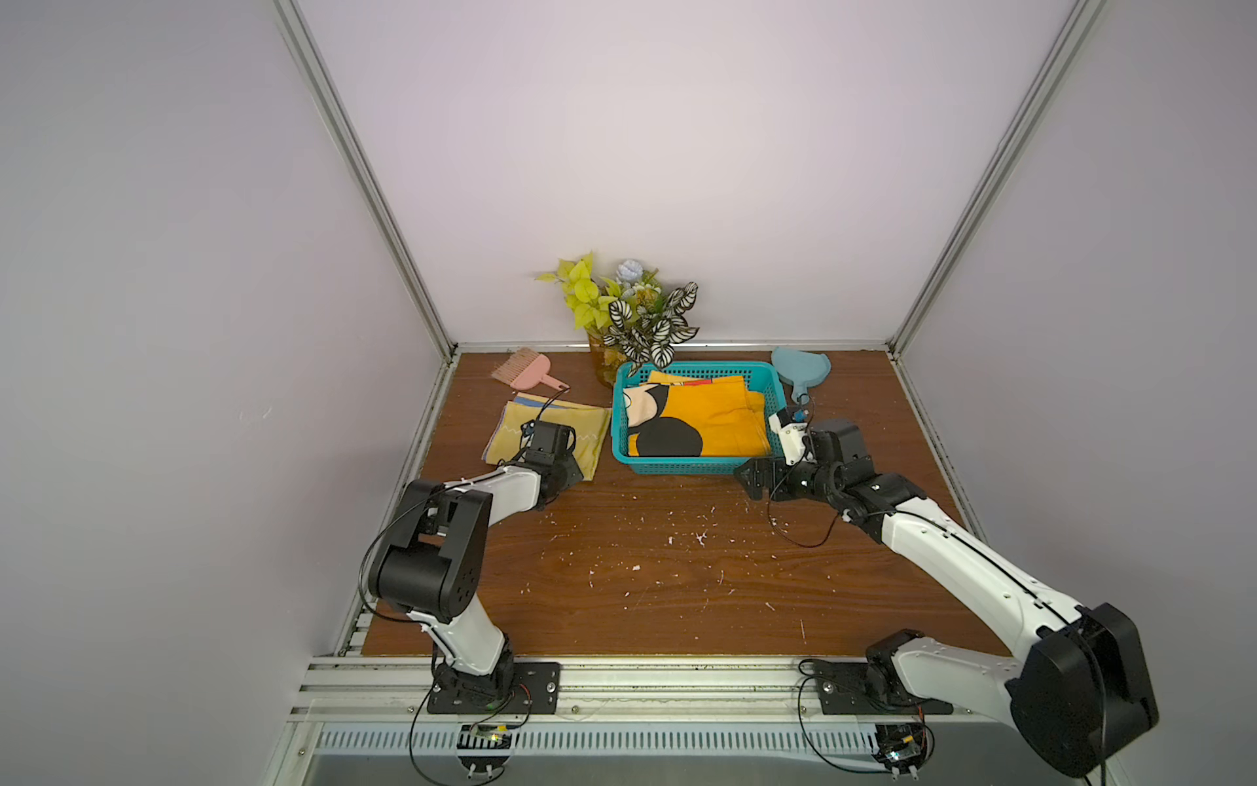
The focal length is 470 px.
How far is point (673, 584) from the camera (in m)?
0.855
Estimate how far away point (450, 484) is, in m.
0.537
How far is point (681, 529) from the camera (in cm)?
92.1
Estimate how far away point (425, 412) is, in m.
1.175
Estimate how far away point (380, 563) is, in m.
0.481
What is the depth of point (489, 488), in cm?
57.3
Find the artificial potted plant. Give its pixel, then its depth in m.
(636, 316), 0.932 m
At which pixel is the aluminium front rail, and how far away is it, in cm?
(333, 739), 71.7 cm
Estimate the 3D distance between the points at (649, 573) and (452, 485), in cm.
46.4
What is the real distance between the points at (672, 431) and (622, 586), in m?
0.319
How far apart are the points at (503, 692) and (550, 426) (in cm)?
38.7
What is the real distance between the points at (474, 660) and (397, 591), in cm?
19.7
